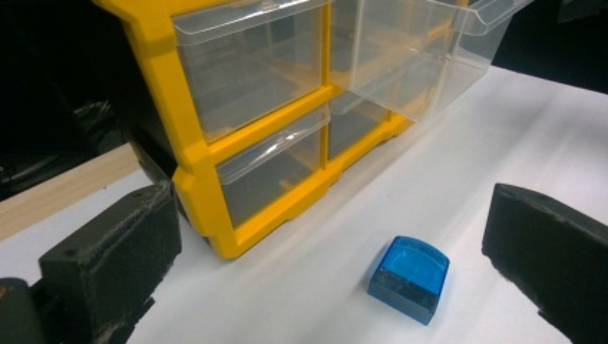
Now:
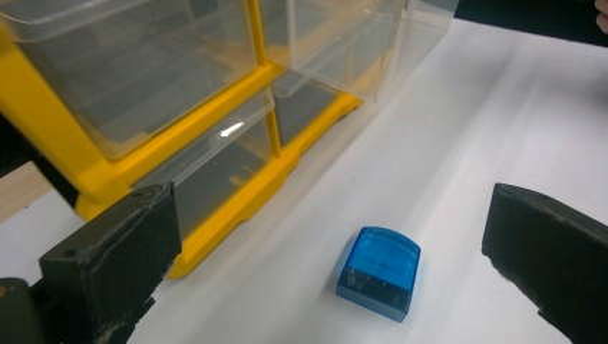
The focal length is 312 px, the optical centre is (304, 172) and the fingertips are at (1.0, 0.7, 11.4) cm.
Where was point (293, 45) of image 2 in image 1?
[354, 70]
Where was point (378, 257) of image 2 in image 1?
[409, 263]
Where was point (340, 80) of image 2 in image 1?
[391, 102]
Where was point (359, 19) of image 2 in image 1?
[408, 56]
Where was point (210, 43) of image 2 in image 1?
[281, 65]
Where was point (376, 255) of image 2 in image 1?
[407, 261]
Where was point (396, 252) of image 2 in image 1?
[426, 261]
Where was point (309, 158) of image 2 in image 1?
[350, 173]
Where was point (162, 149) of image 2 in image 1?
[241, 141]
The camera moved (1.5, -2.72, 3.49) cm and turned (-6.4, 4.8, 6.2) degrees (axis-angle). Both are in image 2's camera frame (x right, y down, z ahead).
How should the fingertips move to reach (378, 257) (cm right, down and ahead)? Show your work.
Same point in image 1: (409, 263)
Lens distortion: small
Corrected for the turn = (409, 263) rotated by (6.4, -4.8, -6.2) degrees = (385, 215)
Shift in y = 215 - 257 = -42 px
Pixels from centre = 215 - 172 = 43 px
Depth = (focal length × move down - pixels from centre × move ahead) / shift = (312 × (-2.72) - 43 × 3.49) / (-42) = (-848.64 - 150.07) / (-42) = -998.71 / (-42) = 23.8 cm
Right of the camera = (x - centre x) × depth / focal length = (378 - 304) × 23.8 / 312 = 5.6 cm
Down from the camera = (y - centre y) × depth / focal length = (257 - 172) × 23.8 / 312 = 6.5 cm
Offset = (right, down, depth) - fingertips = (5.6, 6.5, 23.8) - (1.0, 0.7, 11.4) = (4.6, 5.8, 12.4) cm
Between the fingers? no
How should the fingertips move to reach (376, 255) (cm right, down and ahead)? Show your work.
Same point in image 1: (407, 261)
Lens distortion: small
Corrected for the turn = (407, 261) rotated by (6.4, -4.8, -6.2) degrees = (383, 213)
Shift in y = 213 - 255 = -42 px
Pixels from centre = 213 - 172 = 41 px
Depth = (focal length × move down - pixels from centre × move ahead) / shift = (312 × (-2.72) - 41 × 3.49) / (-42) = (-848.64 - 143.09) / (-42) = -991.73 / (-42) = 23.6 cm
Right of the camera = (x - centre x) × depth / focal length = (376 - 304) × 23.6 / 312 = 5.4 cm
Down from the camera = (y - centre y) × depth / focal length = (255 - 172) × 23.6 / 312 = 6.3 cm
Offset = (right, down, depth) - fingertips = (5.4, 6.3, 23.6) - (1.0, 0.7, 11.4) = (4.4, 5.6, 12.2) cm
Between the fingers? no
